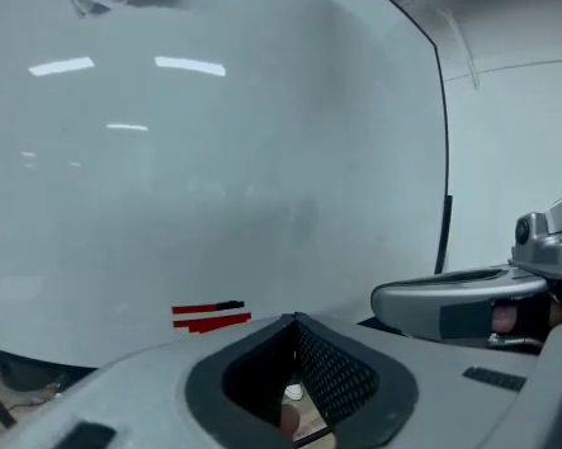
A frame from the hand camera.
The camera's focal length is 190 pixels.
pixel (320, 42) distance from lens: 238 mm.
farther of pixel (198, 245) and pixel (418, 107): Pixel (418, 107).
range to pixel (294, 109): 240 mm.
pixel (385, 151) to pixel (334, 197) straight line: 158 mm.
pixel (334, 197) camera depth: 288 mm.
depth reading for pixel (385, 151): 327 mm.
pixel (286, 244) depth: 266 mm.
